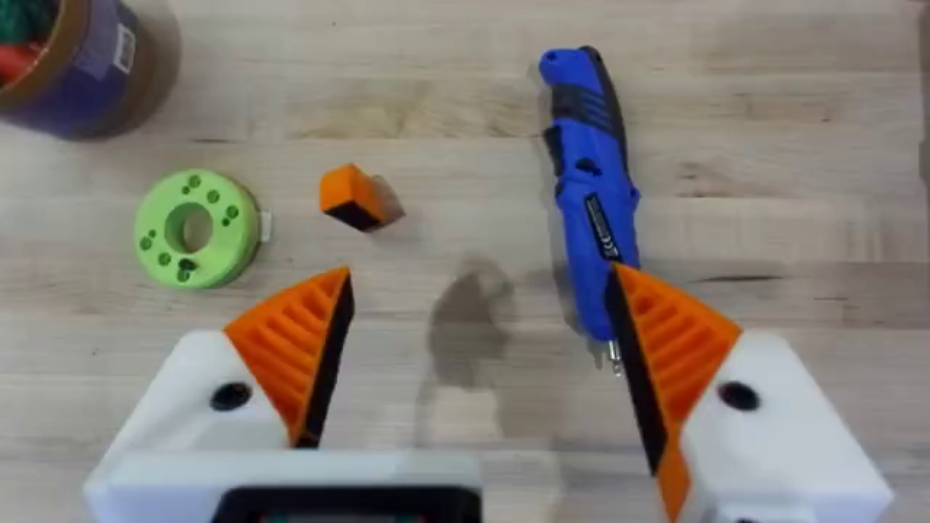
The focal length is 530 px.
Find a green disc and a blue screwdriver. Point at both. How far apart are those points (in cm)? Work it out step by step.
Green disc: pixel (195, 230), depth ≈ 40.5 cm
Blue screwdriver: pixel (590, 204), depth ≈ 34.7 cm
Offset across the image ≈ 28.9 cm
Depth offset = 40.5 − 34.7 = 5.8 cm
Straight-line distance = √(offset across the image² + depth offset²) = √(28.9² + 5.8²) = 29.5 cm
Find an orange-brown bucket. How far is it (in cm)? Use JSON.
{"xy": [73, 58], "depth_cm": 34.2}
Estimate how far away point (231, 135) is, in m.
0.415
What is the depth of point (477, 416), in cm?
37.9
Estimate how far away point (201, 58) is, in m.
0.424
